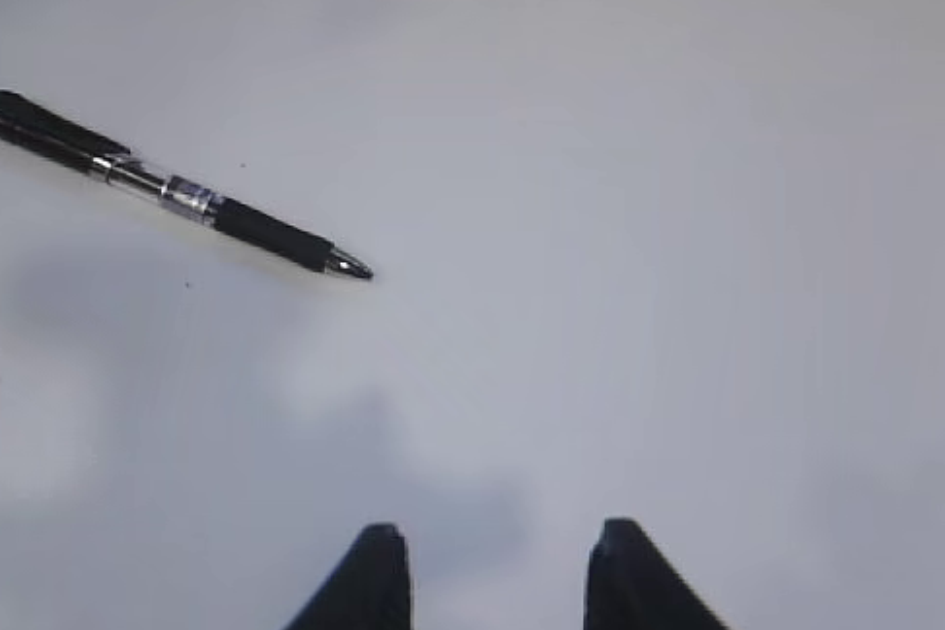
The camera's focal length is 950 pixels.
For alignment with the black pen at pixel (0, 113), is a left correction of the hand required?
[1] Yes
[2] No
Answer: 1
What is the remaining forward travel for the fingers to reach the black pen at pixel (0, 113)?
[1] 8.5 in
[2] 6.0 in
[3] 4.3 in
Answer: 1
